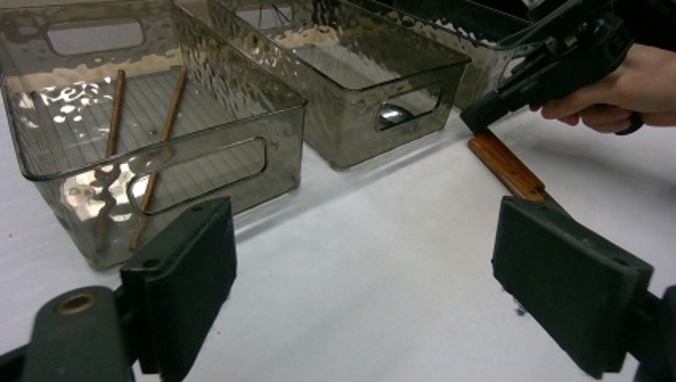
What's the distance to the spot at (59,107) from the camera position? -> 32.5 centimeters
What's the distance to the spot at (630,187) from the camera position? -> 32.9 centimeters
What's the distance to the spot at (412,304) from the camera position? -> 21.0 centimeters
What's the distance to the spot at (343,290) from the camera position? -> 21.3 centimeters
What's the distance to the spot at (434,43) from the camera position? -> 34.5 centimeters
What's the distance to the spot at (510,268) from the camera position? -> 9.1 centimeters
